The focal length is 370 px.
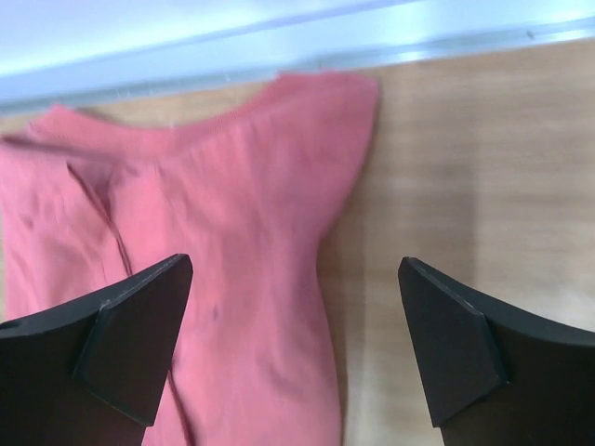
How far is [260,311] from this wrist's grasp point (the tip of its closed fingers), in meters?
0.04

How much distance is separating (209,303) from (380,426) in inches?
3.95

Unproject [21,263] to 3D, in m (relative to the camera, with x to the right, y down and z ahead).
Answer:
(-0.187, 0.028, 0.243)

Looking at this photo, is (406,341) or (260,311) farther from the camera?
(260,311)

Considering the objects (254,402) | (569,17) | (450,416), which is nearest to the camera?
(450,416)

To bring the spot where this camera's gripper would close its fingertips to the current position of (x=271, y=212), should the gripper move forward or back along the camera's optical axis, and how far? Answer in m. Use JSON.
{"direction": "forward", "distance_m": 0.031}

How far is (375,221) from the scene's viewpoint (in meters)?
0.16

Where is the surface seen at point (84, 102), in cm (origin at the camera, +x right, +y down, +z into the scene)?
(-14.2, -7.9, 23.8)

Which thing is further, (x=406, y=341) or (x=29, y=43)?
(x=29, y=43)

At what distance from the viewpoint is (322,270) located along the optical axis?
0.17m

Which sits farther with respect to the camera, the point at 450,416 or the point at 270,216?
the point at 270,216

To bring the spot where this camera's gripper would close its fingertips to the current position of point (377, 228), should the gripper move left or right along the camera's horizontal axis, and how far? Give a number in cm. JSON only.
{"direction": "right", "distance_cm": 3.8}

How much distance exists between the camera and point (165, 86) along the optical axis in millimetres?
213

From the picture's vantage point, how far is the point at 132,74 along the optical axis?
222 millimetres

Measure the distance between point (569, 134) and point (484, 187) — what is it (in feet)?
0.12

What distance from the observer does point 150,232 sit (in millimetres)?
207

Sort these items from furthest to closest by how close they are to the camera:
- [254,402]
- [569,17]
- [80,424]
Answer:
[254,402]
[569,17]
[80,424]

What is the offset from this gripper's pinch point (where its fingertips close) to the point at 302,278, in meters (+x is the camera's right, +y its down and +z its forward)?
(0.005, 0.008, 0.023)

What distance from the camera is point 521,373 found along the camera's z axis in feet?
0.23

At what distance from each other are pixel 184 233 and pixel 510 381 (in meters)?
0.17

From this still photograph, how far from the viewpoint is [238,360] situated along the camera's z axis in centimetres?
18.3

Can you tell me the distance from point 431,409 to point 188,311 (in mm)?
130

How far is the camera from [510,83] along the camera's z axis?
0.15 meters

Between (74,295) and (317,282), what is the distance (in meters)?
0.16

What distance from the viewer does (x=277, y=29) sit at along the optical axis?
0.611 feet

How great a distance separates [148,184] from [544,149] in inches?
7.68

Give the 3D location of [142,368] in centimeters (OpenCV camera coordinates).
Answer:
(-4.6, 4.3, 10.7)
